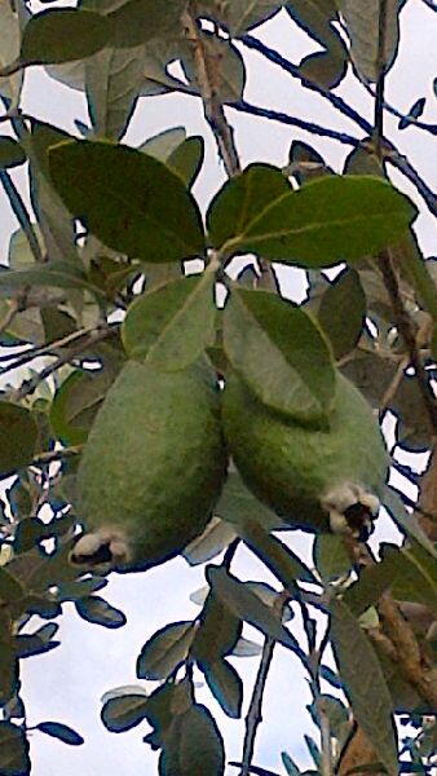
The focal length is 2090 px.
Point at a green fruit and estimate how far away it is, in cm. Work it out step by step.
Pixel: (149, 467)
Edges: (115, 568), (195, 364)
Span in the image = sqrt((195 - 115)**2 + (568 - 364)**2) = 219 px
Real span ~ 5.7 cm
Depth = focal length * real span / span in the image = 2090 * 5.7 / 219 = 54.4 cm
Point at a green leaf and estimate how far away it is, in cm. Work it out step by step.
Pixel: (312, 220)
Edges: (211, 225), (415, 215)
Span in the image = sqrt((415 - 211)**2 + (225 - 215)**2) = 204 px
Real span ~ 5.1 cm
Depth = focal length * real span / span in the image = 2090 * 5.1 / 204 = 52.2 cm
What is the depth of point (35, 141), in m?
0.598
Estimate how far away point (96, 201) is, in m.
0.519
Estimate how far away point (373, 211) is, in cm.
51.7
